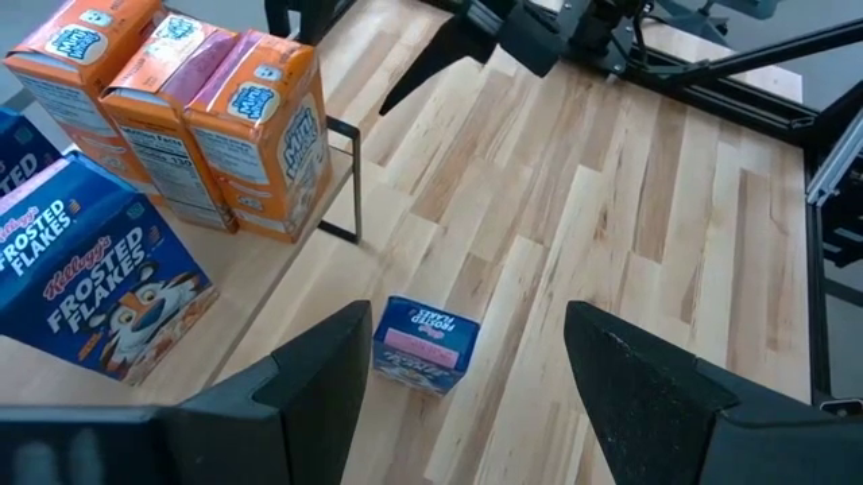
<question>If the end effector should aim straight at the orange cereal box @ (73, 54), what in-plane move is needed in mm? Just the number. Positive means left and down.</question>
<answer>[189, -72]</answer>
<question>Looking at this frame, should the TCP go left to align with the blue box @ (105, 294)?</question>
<answer>yep</answer>
<question>Along the gripper's pointing direction, would the orange cereal box @ (73, 54) lie beyond a 300 mm advance?</question>
<answer>nope</answer>
